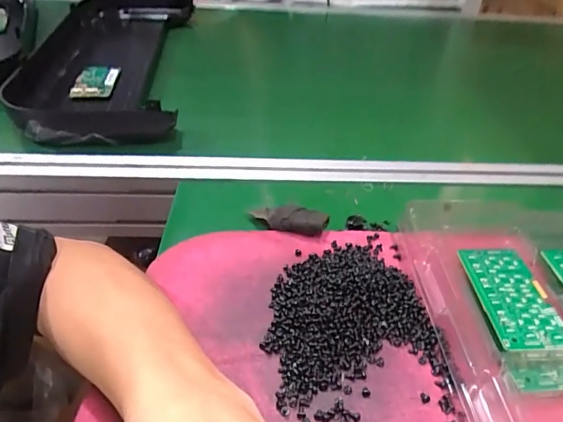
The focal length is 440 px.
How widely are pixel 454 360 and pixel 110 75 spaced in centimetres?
58.7

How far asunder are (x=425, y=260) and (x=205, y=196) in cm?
23.8

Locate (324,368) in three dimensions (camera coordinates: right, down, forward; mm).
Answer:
(27, 99, 265)

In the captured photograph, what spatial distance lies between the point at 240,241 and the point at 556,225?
267mm

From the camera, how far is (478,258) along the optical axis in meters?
0.323

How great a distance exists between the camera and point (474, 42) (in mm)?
1036

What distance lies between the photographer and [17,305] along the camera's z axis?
0.266m

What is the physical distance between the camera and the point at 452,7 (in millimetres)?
951

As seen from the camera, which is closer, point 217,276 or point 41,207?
point 217,276

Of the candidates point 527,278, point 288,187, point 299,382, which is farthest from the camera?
point 288,187

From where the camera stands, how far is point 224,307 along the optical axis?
308 millimetres

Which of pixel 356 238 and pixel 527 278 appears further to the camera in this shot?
pixel 356 238

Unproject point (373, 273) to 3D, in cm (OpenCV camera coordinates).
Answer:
(6.9, 4.7, 31.8)

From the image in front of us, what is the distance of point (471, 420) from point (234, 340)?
15.3 centimetres

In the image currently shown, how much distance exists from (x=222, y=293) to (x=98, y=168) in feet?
0.747

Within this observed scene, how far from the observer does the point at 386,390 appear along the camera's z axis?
25.9cm

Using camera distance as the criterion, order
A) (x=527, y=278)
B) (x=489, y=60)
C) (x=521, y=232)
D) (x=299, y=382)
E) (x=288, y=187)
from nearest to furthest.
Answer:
(x=299, y=382)
(x=527, y=278)
(x=521, y=232)
(x=288, y=187)
(x=489, y=60)

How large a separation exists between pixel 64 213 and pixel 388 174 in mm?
351

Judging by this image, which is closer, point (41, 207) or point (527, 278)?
point (527, 278)

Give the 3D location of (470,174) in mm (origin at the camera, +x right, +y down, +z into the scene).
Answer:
(207, -39, 472)

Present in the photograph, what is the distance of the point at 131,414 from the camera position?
0.540 feet

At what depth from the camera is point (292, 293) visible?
30.9cm

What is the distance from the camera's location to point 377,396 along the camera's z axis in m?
0.256
